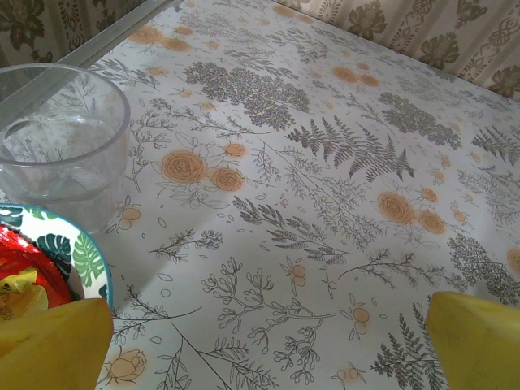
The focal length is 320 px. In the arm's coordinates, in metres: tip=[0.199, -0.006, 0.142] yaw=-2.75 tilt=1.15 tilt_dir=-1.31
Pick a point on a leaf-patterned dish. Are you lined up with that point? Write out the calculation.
Leaf-patterned dish: pixel (85, 260)
Spot straight below the gripper: (208, 382)
Error right in the picture ≈ -0.077 m
Error up in the picture ≈ 0.048 m
Picture right, in the arm's axes = (cos(yaw), sin(yaw)) = (cos(-2.75), sin(-2.75)) = (-0.924, -0.382)
Picture up, in the arm's axes = (-sin(yaw), cos(yaw)) = (0.382, -0.924)
Move = error right × picture right + error up × picture up = -0.077 × (-0.924, -0.382) + 0.048 × (0.382, -0.924) = (0.089, -0.015) m
Goal = tip + move = (0.199, -0.006) + (0.089, -0.015) = (0.288, -0.021) m
Length of the move = √(0.089² + (-0.015)²) = 0.090 m
Lined up (within 0.02 m)? 0.090 ≥ 0.02, so no
